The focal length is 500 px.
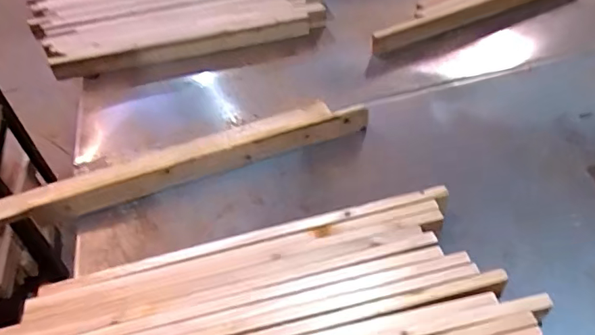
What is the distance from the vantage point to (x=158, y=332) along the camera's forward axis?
0.520 meters

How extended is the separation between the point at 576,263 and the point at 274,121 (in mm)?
440

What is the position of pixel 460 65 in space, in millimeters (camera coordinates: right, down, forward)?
(271, -170, 828)

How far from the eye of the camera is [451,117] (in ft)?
2.463

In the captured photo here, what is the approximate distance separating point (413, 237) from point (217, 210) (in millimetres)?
261

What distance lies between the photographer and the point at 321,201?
696 mm

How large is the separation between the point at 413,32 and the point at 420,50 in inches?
1.69

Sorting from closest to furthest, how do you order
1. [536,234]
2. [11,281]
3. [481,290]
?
1. [481,290]
2. [536,234]
3. [11,281]

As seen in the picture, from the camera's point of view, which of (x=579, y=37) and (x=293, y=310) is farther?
(x=579, y=37)

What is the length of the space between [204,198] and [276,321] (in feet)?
0.762

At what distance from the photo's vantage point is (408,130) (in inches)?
29.68

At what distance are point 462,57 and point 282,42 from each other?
32.7cm

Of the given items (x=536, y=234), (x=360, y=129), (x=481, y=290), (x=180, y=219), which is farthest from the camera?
(x=360, y=129)

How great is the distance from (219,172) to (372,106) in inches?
10.55

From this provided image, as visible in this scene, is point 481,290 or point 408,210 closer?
point 481,290

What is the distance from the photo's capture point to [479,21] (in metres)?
0.931

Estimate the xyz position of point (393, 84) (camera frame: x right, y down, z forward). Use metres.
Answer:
(0.158, -0.138, 0.821)

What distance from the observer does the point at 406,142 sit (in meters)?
0.741

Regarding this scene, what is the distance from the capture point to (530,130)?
715 mm

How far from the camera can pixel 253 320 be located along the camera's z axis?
0.519 meters

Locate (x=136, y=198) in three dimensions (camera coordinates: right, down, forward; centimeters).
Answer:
(-22.2, 4.3, 68.6)

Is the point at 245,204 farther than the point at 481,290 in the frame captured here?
Yes

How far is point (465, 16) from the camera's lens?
0.913m
